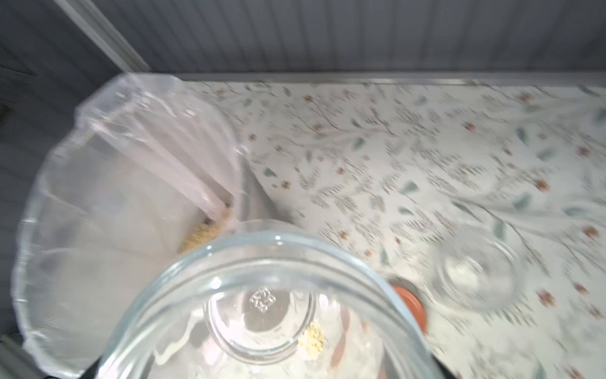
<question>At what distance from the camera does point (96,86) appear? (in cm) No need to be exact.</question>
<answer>67 cm</answer>
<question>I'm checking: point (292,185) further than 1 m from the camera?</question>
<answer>nope</answer>
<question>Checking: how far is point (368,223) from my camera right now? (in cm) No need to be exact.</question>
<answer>47 cm</answer>
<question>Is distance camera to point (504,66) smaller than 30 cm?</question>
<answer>nope</answer>
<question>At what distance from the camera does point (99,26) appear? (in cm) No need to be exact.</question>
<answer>63 cm</answer>
